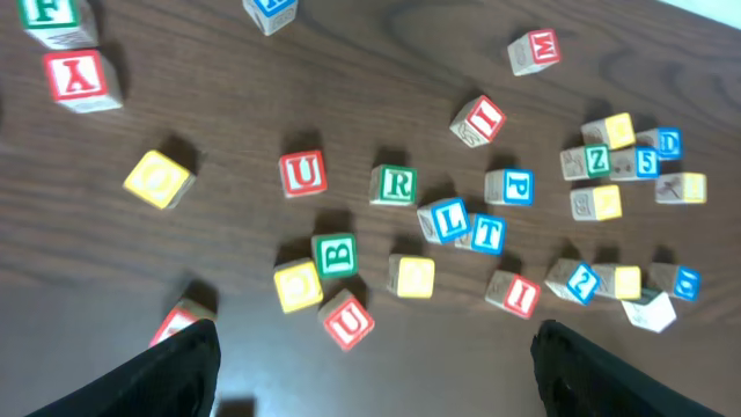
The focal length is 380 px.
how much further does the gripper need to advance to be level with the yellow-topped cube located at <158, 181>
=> 160 millimetres.
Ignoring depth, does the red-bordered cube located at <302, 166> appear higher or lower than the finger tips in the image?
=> Higher.
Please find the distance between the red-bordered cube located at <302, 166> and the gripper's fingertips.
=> 198 millimetres.
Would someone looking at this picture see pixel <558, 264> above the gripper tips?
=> Yes.
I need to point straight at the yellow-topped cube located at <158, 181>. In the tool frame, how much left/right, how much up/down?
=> 143 millimetres to the left, then 21 millimetres down.
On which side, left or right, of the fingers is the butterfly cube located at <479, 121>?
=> Right.
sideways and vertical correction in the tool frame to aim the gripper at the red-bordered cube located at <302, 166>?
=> 51 millimetres to the left, then 21 millimetres down.
